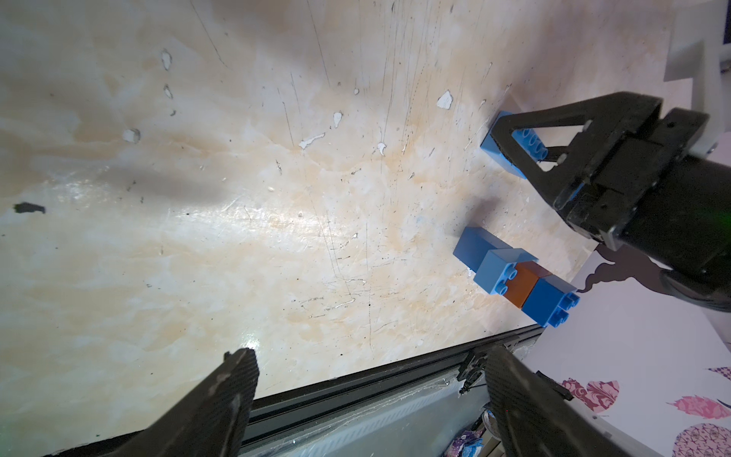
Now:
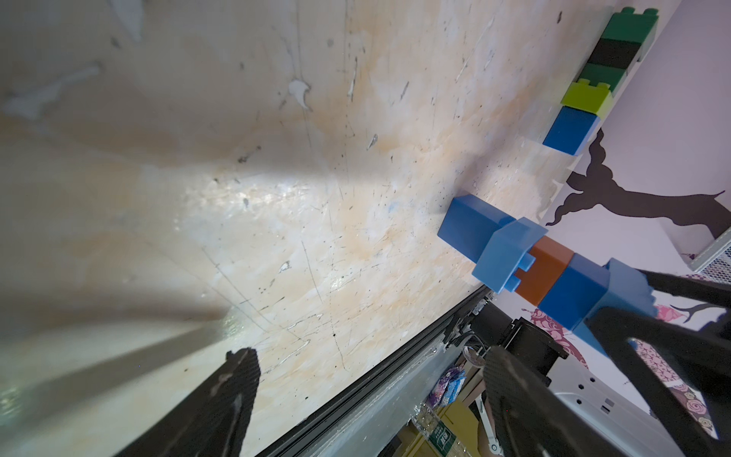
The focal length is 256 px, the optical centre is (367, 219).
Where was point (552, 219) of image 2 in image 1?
[582, 287]
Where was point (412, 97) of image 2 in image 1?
[436, 156]
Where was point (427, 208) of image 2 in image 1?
[443, 229]
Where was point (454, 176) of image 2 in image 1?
[465, 210]
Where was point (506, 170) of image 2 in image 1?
[513, 217]
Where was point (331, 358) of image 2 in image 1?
[364, 326]
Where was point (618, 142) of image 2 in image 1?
hidden
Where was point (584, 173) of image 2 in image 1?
hidden
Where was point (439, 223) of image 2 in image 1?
[454, 244]
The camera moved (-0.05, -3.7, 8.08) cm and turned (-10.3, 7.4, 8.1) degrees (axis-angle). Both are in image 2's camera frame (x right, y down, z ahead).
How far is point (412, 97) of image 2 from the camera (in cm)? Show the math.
In image 1: (436, 156)
Lens distortion: small, but non-square pixels can throw off triangulation
Depth by eye: about 10.6 cm
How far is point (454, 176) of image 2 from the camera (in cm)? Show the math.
In image 1: (465, 210)
Lens distortion: small
With the camera's turn undone = (465, 210) rotated by (10.3, -7.4, -8.1) degrees = (425, 153)
Parallax in x = 425 - 454 = -29 px
Pixels from centre = 425 - 367 = 58 px
Depth = (focal length * move right - pixels from centre * move ahead) / parallax = (256 * (-0.05) - 58 * 8.08) / (-29) = (-12.8 - 468.64) / (-29) = -481.44 / (-29) = 16.6 cm
